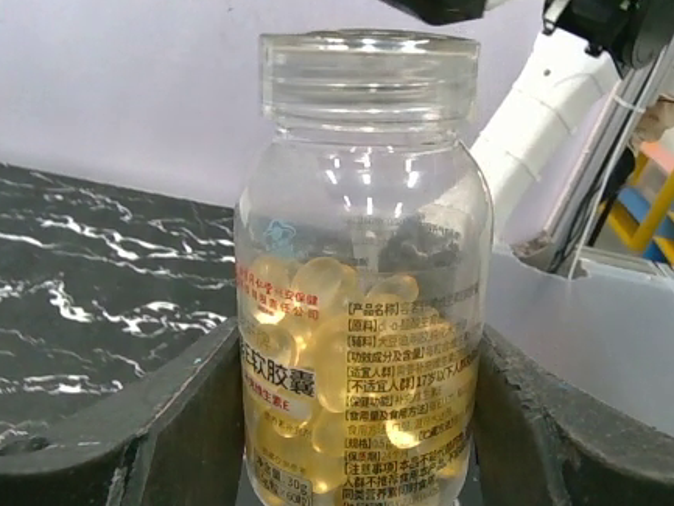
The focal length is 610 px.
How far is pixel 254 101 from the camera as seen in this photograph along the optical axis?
755mm

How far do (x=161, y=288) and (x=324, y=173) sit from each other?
540mm

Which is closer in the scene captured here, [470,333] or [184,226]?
[470,333]

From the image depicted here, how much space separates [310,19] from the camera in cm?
70.8

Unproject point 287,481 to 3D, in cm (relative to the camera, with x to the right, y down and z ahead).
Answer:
(-0.9, 4.3, 11.6)

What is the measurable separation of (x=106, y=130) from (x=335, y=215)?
2.433 ft

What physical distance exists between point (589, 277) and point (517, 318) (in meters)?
0.20

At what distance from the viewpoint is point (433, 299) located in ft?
0.34

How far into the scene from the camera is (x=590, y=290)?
82.7 cm

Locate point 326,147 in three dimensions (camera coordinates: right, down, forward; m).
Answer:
(-0.002, -0.017, 0.101)

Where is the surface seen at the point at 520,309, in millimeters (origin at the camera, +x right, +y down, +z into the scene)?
(226, 69, 741)

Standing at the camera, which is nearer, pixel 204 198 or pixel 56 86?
pixel 56 86

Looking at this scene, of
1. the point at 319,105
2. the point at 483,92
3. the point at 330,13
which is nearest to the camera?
the point at 319,105

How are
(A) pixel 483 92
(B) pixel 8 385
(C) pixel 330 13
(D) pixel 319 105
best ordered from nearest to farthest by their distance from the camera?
1. (D) pixel 319 105
2. (B) pixel 8 385
3. (C) pixel 330 13
4. (A) pixel 483 92

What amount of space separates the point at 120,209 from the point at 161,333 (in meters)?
0.22

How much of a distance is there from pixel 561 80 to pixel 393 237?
0.44 metres

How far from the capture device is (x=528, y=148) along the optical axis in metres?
0.49

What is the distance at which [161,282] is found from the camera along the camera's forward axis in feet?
2.03

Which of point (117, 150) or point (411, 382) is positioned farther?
point (117, 150)

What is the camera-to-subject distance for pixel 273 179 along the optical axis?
105 mm

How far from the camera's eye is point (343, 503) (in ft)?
0.37

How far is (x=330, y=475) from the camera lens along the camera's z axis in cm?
11.1

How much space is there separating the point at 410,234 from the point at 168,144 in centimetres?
72.8
